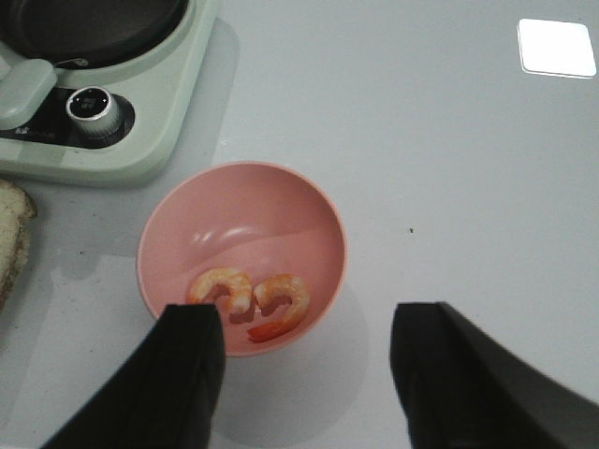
(1) What's the distance from my viewpoint to the point at (378, 336)? Use a full sentence.
Solution: Seen from the camera, the point at (378, 336) lies at a depth of 33.1 cm.
(2) How far away does the point at (304, 137) sit from the point where this was shot? Use a full sentence.
Solution: The range from the camera to the point at (304, 137) is 41.1 cm.
(3) What's the distance to the point at (78, 166) from the camera position? Use a full sentence.
Solution: The point at (78, 166) lies at roughly 32.7 cm from the camera.
(4) What's the spatial distance between the point at (326, 67) and the point at (213, 123)? Use a full sentence.
Solution: The straight-line distance between the point at (326, 67) and the point at (213, 123) is 12.4 cm.
(5) What's the camera depth reading for the point at (469, 348)? Use a full sentence.
Solution: The point at (469, 348) has a depth from the camera of 8.5 cm.
(6) Estimate the distance from the camera to the point at (205, 61). Use a full sentence.
Solution: Seen from the camera, the point at (205, 61) lies at a depth of 45.1 cm.
